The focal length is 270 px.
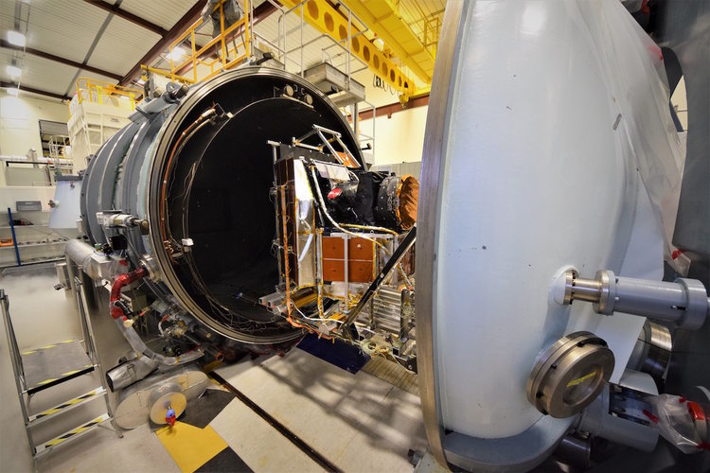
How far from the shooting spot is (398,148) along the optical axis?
23.1ft

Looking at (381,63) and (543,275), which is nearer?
(543,275)

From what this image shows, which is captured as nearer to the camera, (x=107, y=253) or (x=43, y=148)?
(x=107, y=253)

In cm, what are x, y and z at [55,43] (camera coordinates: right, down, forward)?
(-665, -429, 605)

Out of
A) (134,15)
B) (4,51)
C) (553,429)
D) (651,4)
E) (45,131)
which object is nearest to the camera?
(553,429)

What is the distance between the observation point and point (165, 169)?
1557 mm

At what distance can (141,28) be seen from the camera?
18.5 ft

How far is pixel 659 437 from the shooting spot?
30.4 inches

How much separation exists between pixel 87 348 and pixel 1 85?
11.4 metres

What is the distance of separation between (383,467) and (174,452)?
1132mm

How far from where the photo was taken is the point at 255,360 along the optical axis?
2230 mm

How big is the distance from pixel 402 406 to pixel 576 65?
1836 mm

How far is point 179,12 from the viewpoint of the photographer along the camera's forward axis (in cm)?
526

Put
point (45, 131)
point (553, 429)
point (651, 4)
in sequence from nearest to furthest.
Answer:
point (553, 429)
point (651, 4)
point (45, 131)

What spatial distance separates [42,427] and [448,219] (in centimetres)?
260

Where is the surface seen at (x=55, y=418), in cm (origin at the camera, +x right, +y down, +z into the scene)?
(-187, 114, 170)

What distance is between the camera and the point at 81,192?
281 centimetres

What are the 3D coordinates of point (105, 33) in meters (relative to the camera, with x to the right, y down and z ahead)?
(-5.31, -4.32, 5.80)

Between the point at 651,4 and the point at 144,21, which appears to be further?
the point at 144,21

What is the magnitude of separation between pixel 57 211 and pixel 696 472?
5.13 metres

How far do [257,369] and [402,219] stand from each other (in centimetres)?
161

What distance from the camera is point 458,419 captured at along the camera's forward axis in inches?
26.9

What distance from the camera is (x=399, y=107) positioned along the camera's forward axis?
22.5ft
